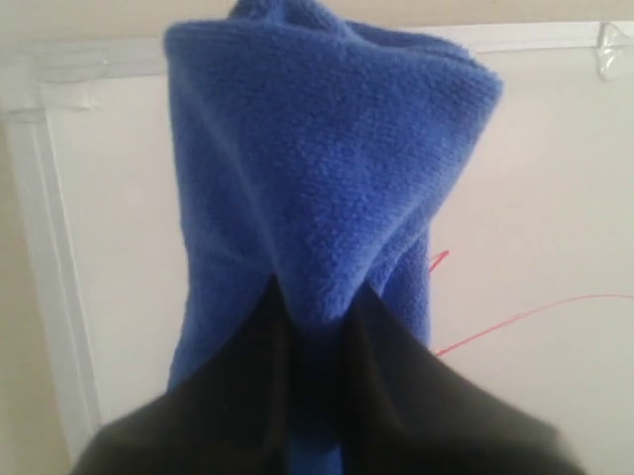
sensor-to-blue cloth near 318,188 distance:
9.4 cm.
point 299,137 camera distance:
9.4 cm.
spatial distance point 459,36 to the blue cloth near 318,188:
20.7 cm.
line length point 528,236 to point 21,79:
26.0 cm.
point 299,137–point 111,216 distance:
13.4 cm.
3D distance between point 340,98 and point 598,137:
26.7 cm.
